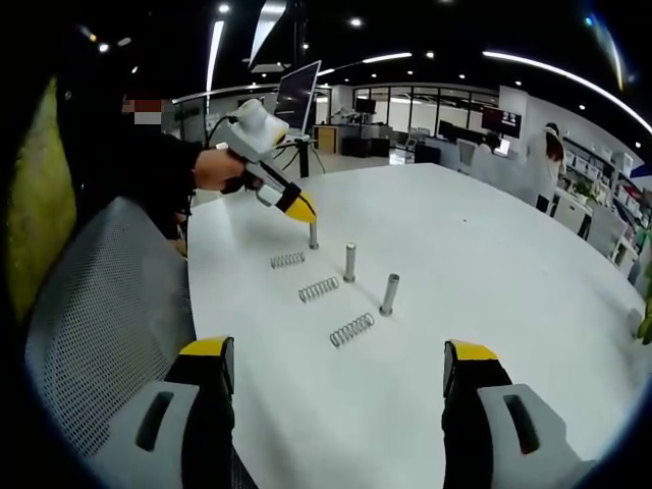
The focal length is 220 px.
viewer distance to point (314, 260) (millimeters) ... 337
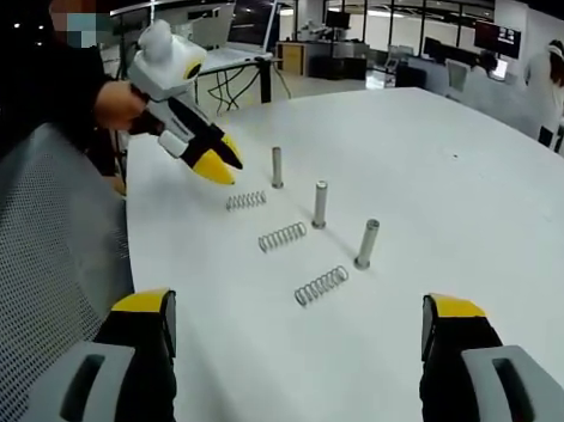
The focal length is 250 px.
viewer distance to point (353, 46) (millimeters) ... 4080
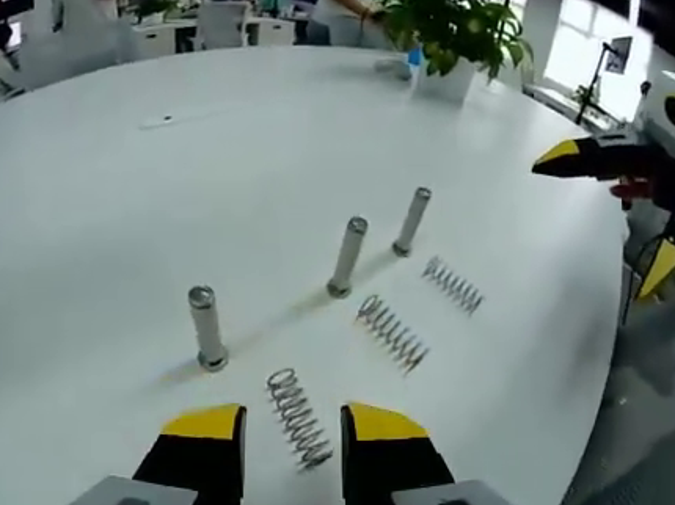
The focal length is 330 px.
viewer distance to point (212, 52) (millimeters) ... 861
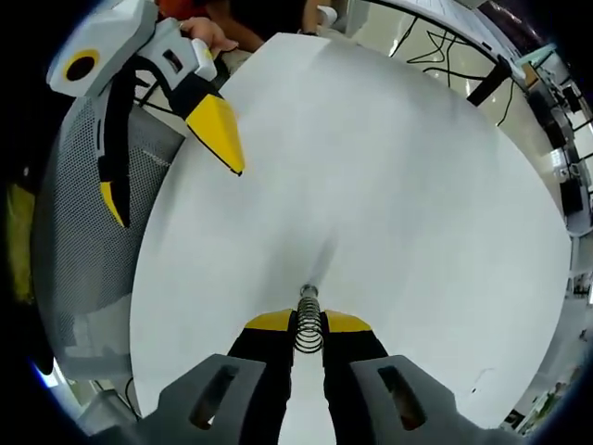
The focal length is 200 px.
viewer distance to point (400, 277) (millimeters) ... 179
